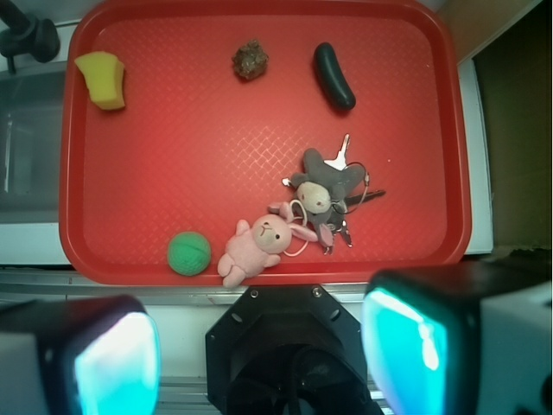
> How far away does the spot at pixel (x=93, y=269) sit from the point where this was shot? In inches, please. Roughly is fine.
Maybe 11 in.
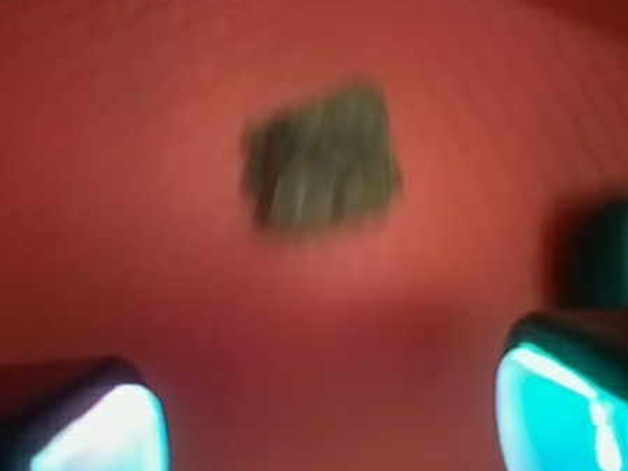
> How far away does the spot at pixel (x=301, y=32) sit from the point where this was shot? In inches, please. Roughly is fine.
Maybe 5 in.
